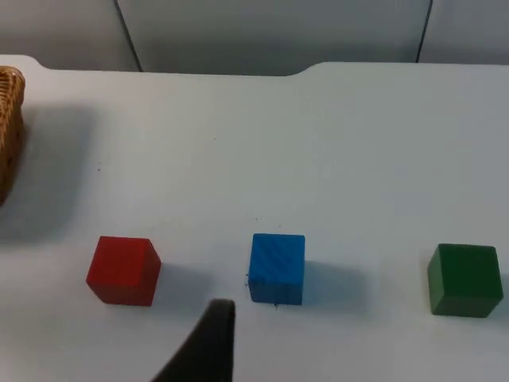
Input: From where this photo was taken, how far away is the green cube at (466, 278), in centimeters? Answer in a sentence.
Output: The green cube at (466, 278) appears at a camera distance of 41.5 cm.
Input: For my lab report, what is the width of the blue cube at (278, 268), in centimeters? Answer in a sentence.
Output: The physical width of the blue cube at (278, 268) comes out to 4.9 cm.
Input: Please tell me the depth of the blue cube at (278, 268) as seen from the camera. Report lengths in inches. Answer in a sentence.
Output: Measured from the camera, the blue cube at (278, 268) is 17.1 in away.
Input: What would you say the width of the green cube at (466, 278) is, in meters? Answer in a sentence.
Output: Edge to edge, the green cube at (466, 278) spans 0.063 m.
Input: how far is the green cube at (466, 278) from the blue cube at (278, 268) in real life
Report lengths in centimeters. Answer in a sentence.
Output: As the crow flies, the blue cube at (278, 268) to the green cube at (466, 278) is 15.9 cm.
